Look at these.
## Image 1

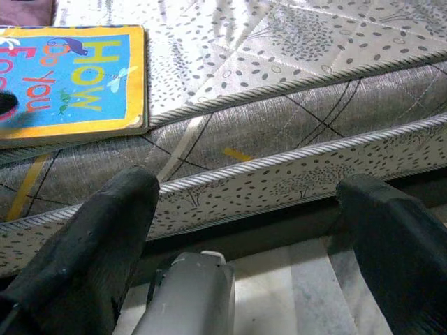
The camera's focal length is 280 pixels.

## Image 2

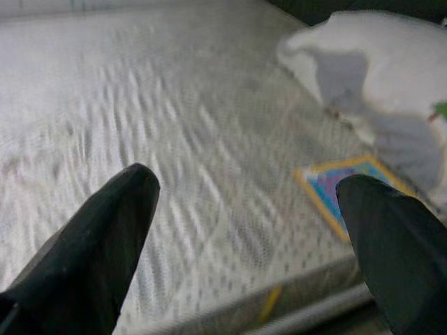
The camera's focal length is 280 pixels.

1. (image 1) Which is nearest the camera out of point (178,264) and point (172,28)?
Point (178,264).
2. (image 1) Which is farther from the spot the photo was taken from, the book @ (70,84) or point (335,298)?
Point (335,298).
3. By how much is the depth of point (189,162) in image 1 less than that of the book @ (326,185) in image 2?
9.7 in.
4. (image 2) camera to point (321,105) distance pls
28.8 in.
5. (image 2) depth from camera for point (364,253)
3.4 in.
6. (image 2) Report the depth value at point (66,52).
37.1 in.
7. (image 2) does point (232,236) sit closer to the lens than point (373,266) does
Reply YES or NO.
NO.
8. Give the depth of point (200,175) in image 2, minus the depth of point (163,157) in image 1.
10.5 in.
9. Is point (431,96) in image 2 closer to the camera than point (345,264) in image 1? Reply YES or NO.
YES.
